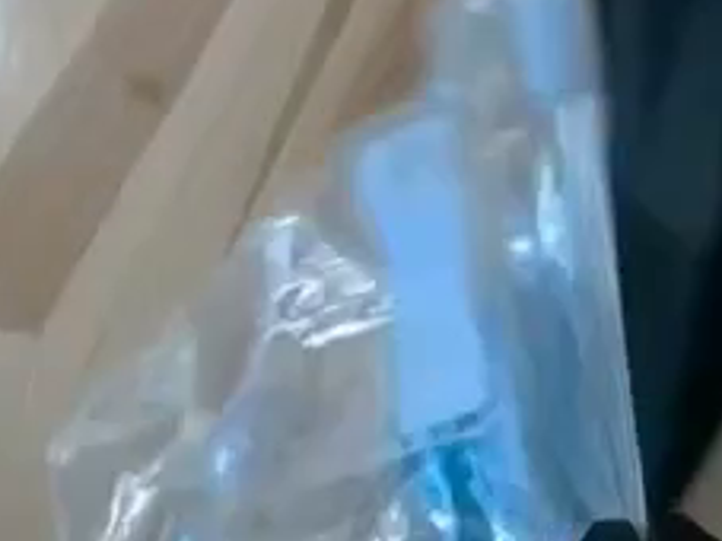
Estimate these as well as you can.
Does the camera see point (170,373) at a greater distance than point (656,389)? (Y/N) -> Y
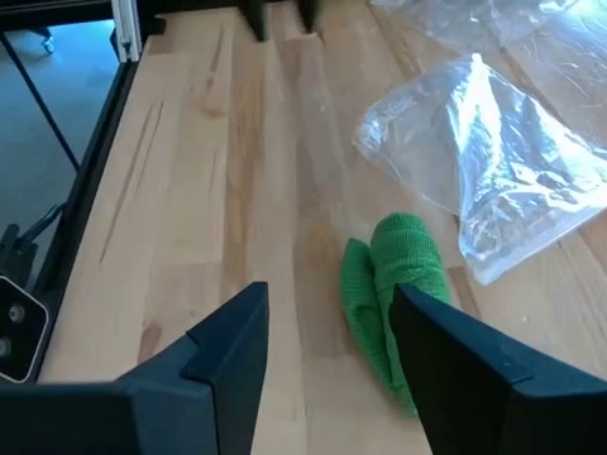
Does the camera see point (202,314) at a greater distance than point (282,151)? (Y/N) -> N
